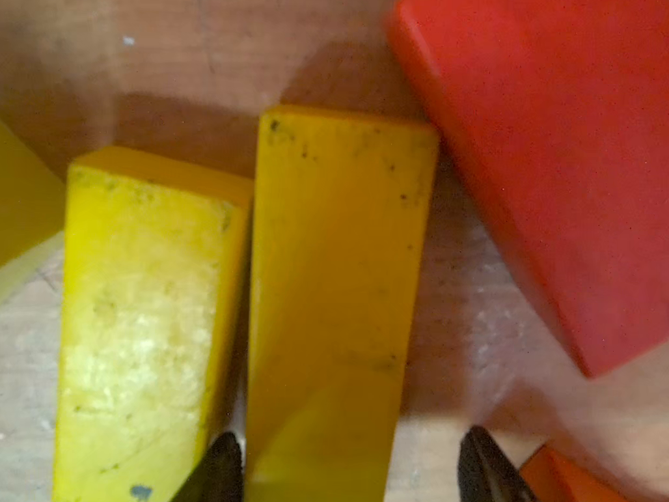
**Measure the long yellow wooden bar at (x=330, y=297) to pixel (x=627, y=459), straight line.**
approximately 87 mm

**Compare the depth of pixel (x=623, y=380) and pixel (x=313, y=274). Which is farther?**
pixel (x=623, y=380)

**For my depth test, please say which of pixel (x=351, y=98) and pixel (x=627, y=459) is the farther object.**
pixel (x=627, y=459)

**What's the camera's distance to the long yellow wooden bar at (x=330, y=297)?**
approximately 81 mm

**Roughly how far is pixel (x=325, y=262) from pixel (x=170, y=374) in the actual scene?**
approximately 36 mm

